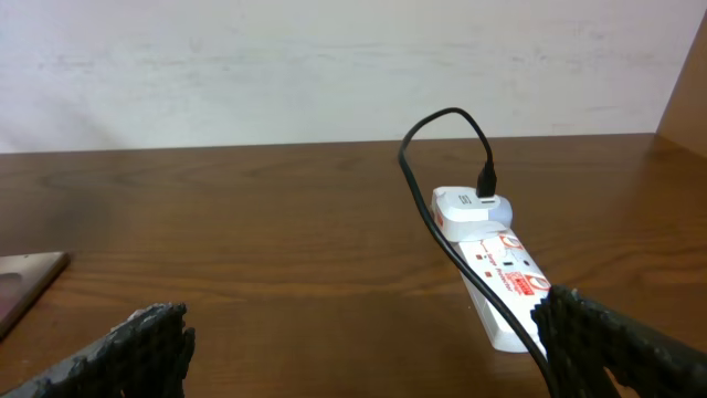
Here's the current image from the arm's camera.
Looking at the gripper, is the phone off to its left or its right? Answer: left
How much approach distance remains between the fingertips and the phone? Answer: 20.9 cm
